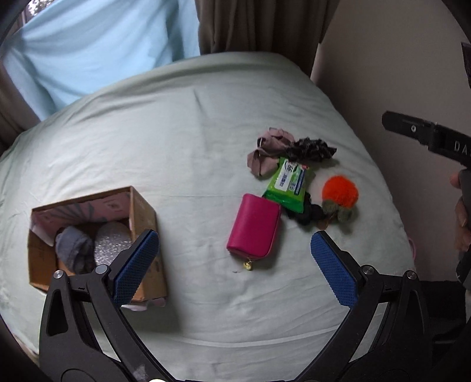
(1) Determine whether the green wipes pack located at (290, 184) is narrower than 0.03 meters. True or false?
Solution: false
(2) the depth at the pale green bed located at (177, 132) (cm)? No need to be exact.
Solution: Around 42 centimeters.
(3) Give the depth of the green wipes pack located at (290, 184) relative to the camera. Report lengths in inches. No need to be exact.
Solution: Roughly 12 inches.
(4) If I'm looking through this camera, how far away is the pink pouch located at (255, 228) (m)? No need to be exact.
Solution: About 0.27 meters.
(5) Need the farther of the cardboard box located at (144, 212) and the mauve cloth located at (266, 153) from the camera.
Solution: The mauve cloth, I'd say.
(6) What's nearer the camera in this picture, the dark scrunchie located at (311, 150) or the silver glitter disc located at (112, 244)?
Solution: That's the silver glitter disc.
